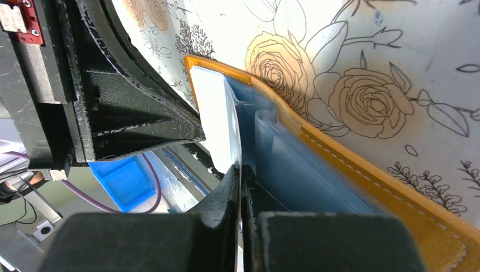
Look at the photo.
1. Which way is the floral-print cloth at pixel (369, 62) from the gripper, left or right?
right
